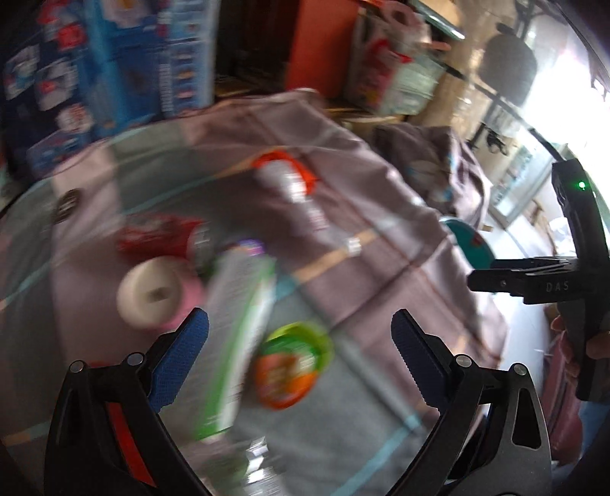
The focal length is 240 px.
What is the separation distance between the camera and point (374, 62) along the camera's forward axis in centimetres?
49.1

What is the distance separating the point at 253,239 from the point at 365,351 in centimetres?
17.9

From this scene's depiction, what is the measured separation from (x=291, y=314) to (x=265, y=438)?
12.7cm

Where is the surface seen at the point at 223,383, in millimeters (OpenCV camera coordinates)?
(-47, 86, 126)

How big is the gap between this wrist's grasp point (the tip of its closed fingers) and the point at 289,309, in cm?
10.8

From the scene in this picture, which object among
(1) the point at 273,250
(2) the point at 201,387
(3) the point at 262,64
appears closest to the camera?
(2) the point at 201,387

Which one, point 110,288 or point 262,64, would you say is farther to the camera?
point 262,64

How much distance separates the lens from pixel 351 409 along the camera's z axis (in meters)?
0.180

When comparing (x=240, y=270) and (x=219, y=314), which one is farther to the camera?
(x=240, y=270)

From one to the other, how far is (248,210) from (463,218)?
0.563m

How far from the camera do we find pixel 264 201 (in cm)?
31.8

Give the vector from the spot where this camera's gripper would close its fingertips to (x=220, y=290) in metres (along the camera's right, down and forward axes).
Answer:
(-0.051, -0.007, 0.017)

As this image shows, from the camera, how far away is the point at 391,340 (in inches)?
9.01

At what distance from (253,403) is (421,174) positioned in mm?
568

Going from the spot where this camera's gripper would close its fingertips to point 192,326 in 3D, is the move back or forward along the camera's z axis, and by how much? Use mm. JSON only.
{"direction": "back", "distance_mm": 40}

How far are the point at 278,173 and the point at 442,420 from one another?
0.877 feet

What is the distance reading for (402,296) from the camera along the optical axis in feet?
0.855

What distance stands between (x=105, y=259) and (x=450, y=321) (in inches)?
17.68

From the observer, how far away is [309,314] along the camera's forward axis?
0.770ft

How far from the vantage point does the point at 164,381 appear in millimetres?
62

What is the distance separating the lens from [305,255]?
27.7 centimetres

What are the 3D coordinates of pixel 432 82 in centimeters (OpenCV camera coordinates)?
(50.1, -61.5, 60.5)

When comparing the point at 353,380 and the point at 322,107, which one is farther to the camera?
the point at 322,107

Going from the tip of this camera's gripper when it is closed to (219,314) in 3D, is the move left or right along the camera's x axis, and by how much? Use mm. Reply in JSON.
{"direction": "left", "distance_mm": 50}

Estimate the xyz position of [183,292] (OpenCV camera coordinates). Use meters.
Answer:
(-0.073, 0.029, 0.135)

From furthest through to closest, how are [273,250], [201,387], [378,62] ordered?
[378,62], [273,250], [201,387]

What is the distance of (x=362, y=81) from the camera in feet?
1.830
